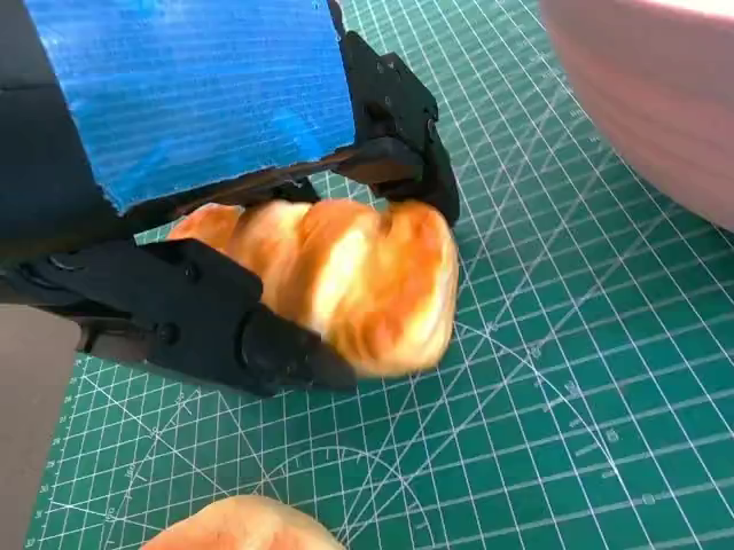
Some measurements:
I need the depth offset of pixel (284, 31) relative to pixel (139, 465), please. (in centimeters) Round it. -11 cm
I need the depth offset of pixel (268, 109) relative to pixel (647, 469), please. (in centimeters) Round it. -5 cm
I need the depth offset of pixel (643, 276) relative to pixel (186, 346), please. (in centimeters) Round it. 6 cm
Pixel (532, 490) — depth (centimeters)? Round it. 12 cm
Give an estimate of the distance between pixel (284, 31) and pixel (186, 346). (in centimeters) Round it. 6 cm
